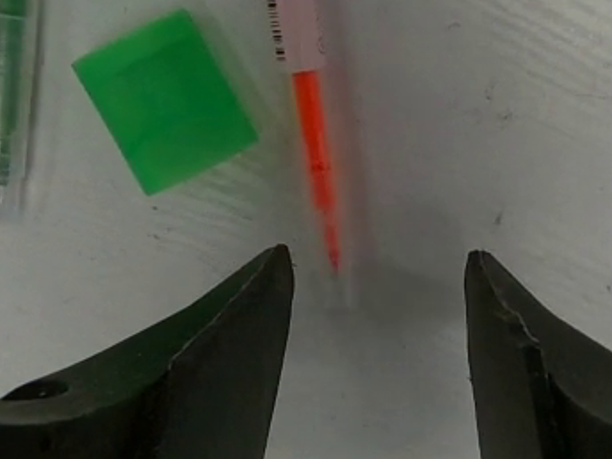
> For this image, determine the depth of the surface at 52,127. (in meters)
0.158 meters
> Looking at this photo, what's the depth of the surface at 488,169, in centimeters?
15.0 centimeters
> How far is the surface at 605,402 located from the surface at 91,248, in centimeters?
12.7 centimeters
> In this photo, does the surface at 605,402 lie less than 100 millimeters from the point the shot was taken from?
yep
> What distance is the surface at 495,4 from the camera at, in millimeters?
138 millimeters
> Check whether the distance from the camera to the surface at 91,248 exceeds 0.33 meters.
nope
